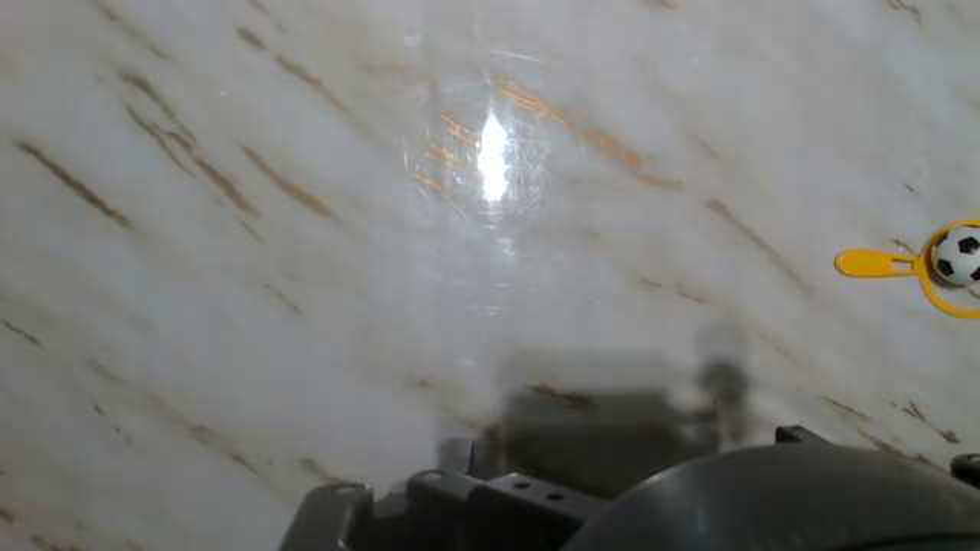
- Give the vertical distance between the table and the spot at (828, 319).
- 0 cm
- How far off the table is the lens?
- 42 cm
